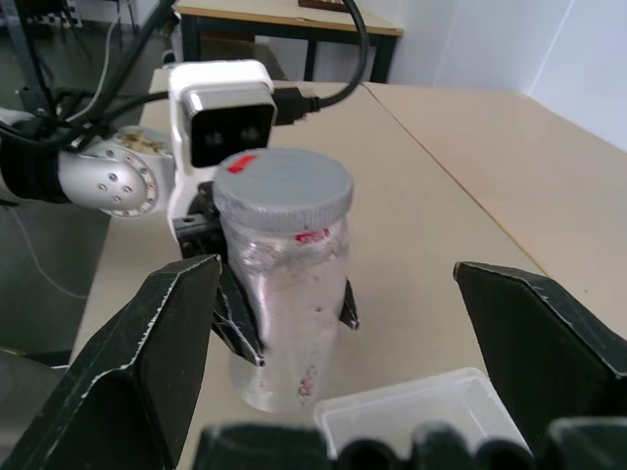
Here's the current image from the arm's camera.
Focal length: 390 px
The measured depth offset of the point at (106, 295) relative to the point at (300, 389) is 11.5 cm.
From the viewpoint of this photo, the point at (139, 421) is 6.1 cm away.
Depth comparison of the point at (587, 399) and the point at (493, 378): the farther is the point at (493, 378).
